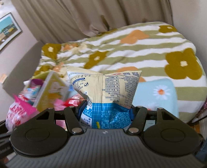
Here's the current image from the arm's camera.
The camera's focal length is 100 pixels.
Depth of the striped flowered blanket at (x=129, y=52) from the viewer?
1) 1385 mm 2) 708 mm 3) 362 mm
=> 2) 708 mm
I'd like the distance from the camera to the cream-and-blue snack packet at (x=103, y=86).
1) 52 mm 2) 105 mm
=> 2) 105 mm
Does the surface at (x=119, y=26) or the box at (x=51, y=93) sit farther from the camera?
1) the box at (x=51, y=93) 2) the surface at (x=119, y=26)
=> 2) the surface at (x=119, y=26)
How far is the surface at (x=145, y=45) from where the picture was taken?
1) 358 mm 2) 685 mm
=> 2) 685 mm
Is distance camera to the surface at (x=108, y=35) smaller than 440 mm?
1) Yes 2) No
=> 2) No
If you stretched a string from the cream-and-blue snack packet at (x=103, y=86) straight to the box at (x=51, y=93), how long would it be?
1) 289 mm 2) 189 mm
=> 1) 289 mm
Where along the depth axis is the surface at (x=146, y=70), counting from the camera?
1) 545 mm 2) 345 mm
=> 1) 545 mm
